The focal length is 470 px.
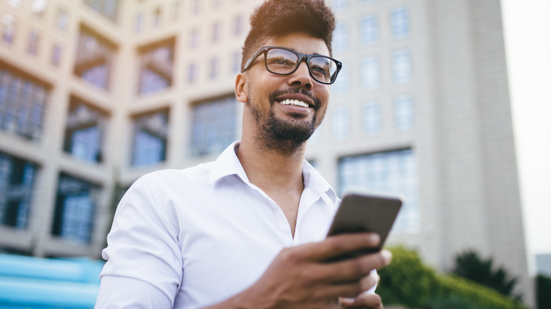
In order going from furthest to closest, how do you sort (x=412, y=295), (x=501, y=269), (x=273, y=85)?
(x=501, y=269) → (x=412, y=295) → (x=273, y=85)

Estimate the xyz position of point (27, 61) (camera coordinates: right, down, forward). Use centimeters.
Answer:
(-1510, -565, 2847)

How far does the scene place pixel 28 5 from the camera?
28766 mm

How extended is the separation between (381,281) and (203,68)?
26.6 m

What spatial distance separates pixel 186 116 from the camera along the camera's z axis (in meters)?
35.2

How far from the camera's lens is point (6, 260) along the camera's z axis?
609 centimetres

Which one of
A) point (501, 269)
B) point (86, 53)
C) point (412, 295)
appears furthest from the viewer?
point (86, 53)

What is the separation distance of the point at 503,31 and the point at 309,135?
33.7 metres

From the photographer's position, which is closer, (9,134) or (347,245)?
(347,245)

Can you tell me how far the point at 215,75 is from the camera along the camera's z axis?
111ft

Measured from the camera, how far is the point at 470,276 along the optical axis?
23641mm

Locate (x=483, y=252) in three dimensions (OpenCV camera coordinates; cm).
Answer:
(1184, 561, 2664)

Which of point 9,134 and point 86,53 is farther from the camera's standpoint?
point 86,53

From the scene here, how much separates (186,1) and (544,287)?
31.6 meters

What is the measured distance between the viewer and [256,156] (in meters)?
2.02

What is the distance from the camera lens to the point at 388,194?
112 cm

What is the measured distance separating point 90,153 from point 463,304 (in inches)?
1152

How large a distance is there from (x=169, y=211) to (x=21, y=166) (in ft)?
103

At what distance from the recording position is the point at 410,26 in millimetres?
28984

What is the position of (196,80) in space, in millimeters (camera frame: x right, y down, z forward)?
(-5819, -5453, 34594)

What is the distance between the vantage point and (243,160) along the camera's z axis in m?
2.07

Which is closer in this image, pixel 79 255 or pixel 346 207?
pixel 346 207

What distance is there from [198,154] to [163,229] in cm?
3359
